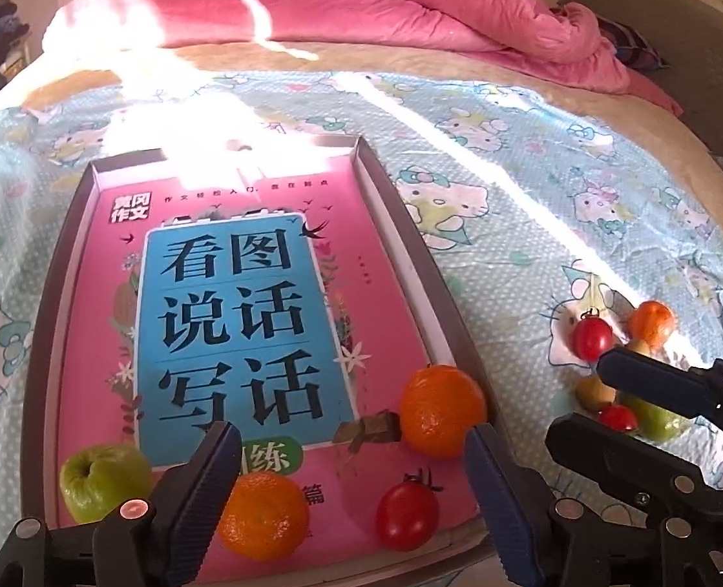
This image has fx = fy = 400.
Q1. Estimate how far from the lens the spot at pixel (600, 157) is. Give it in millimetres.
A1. Looks like 491 mm.

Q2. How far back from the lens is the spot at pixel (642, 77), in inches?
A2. Approximately 43.3 in.

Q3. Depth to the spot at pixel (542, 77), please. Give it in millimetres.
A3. Approximately 758 mm.

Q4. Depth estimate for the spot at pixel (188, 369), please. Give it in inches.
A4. Around 7.5 in.

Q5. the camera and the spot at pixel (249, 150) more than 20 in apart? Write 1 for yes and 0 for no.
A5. 0

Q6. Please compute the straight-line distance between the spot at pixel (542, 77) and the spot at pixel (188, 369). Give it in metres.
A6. About 0.935 m, straight-line.

